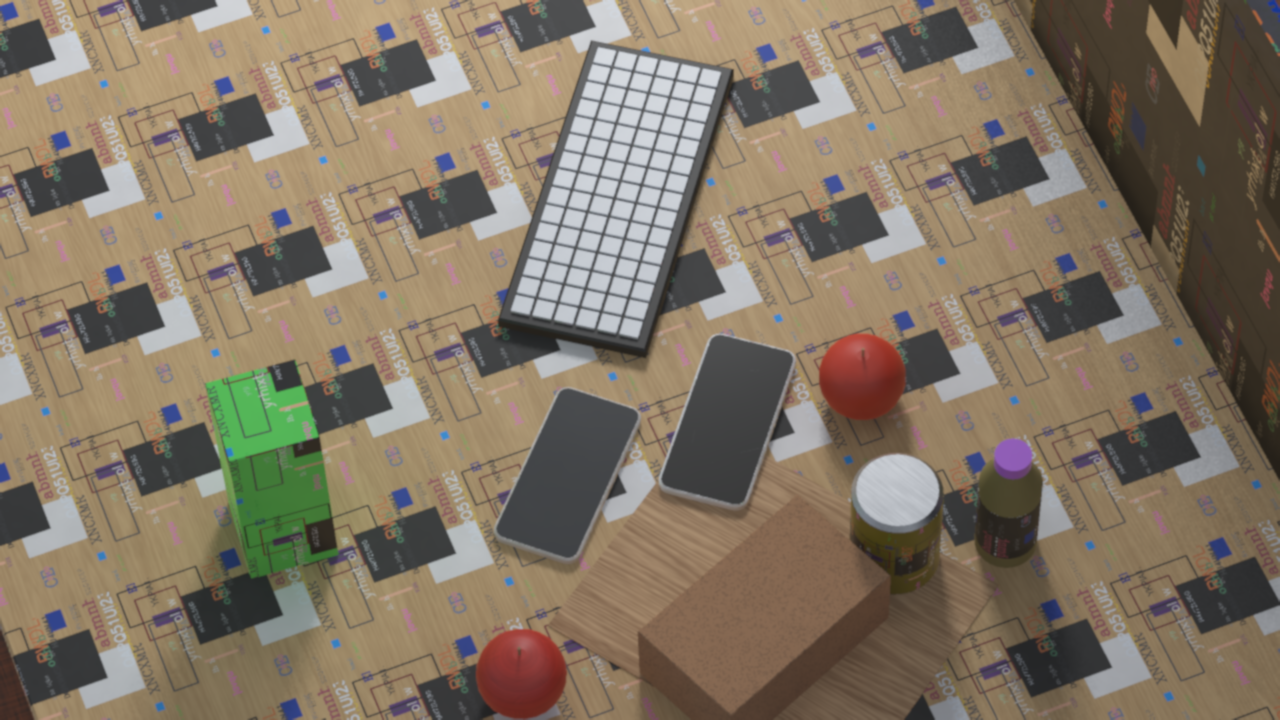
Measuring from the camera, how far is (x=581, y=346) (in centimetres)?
386.7

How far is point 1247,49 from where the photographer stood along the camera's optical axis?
11.477 feet

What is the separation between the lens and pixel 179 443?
3826mm

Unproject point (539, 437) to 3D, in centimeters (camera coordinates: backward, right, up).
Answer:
(-381.1, -8.4, -6.5)

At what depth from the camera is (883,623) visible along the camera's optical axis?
3.72m

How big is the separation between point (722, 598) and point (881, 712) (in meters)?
0.16

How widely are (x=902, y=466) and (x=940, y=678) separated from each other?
176 millimetres

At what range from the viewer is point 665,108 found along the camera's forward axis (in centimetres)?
397.8

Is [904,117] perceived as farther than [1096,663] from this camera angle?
Yes

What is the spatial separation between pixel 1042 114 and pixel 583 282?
17.20 inches

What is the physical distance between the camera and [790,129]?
13.059ft

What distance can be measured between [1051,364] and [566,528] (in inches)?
17.18

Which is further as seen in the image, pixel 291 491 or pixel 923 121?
pixel 923 121

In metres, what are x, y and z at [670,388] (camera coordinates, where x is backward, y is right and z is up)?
(-3.843, 0.026, -0.024)

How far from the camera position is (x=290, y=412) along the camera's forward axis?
361.8cm

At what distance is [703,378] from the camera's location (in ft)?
12.59
